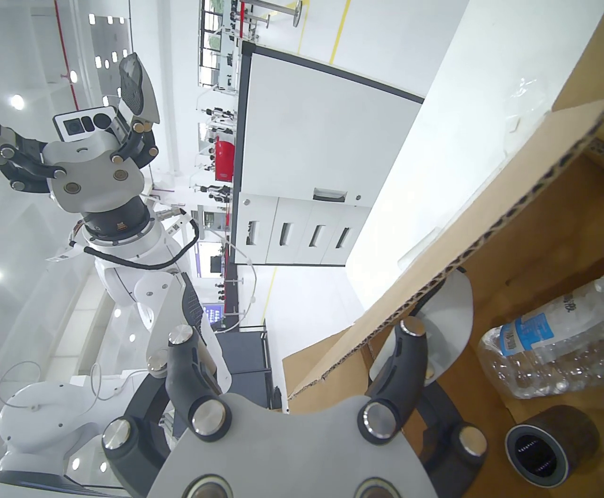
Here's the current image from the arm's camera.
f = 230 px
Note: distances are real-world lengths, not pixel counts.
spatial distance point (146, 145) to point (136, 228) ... 0.093 metres
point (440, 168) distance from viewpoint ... 0.343 metres
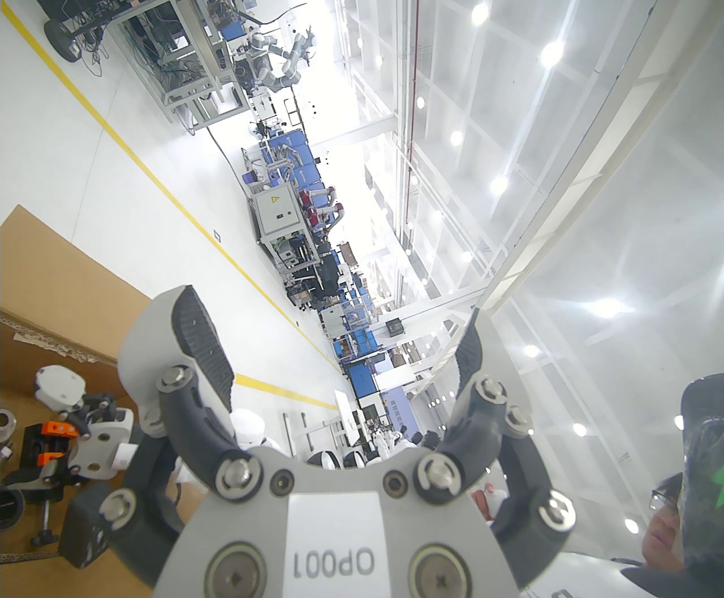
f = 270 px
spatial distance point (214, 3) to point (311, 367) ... 5.183 metres
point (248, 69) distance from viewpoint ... 3.220 metres
